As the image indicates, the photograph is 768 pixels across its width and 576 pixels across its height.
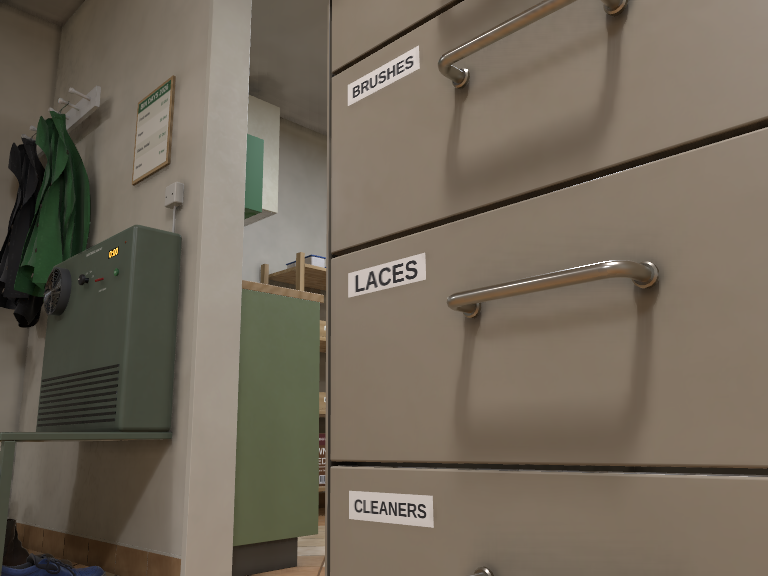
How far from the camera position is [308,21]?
3249 millimetres

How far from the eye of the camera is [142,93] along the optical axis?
7.962 ft

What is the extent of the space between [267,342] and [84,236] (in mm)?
953

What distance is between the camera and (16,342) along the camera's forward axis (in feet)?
9.424

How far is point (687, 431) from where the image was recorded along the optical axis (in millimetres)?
361

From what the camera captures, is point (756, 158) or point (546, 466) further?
point (546, 466)

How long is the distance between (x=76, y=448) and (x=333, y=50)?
2.170m

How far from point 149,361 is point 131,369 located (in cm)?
5.8

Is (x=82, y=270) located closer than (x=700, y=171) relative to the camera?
No

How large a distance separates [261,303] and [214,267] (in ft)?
0.848

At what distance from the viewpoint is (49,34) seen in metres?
3.210

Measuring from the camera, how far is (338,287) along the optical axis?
0.587 metres

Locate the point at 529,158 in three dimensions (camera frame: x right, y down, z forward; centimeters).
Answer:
(10.3, -9.1, 46.3)

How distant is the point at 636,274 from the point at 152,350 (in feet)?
5.678

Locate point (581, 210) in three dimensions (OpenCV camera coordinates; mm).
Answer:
(129, -51, 428)

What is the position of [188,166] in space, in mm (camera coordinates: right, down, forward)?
(-620, -385, 2080)

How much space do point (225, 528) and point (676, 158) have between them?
1729mm

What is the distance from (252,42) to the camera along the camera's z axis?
341.3cm

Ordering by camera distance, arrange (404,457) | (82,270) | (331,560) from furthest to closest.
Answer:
(82,270)
(331,560)
(404,457)

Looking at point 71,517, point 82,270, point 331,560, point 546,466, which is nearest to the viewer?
point 331,560

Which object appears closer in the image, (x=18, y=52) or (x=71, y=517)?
(x=71, y=517)

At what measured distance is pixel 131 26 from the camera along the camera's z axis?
2.606 meters

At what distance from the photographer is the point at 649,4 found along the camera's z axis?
416 millimetres
